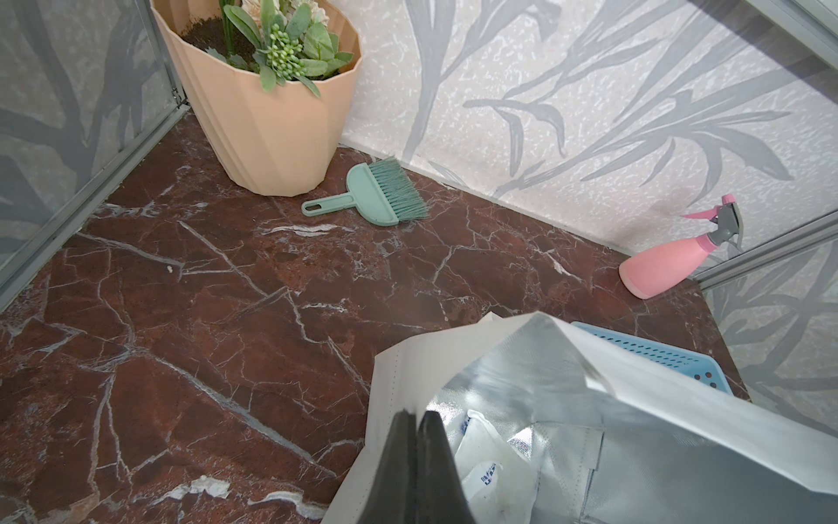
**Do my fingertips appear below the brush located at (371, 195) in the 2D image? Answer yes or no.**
Yes

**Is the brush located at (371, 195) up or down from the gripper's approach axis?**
down

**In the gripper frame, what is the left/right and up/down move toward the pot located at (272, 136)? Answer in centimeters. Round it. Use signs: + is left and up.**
[16, 6]

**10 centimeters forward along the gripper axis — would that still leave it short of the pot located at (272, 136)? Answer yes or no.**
Yes

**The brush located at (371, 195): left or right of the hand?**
left

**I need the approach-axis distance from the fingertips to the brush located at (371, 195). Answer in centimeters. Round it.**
41

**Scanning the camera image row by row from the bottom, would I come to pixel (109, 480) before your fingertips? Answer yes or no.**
Yes

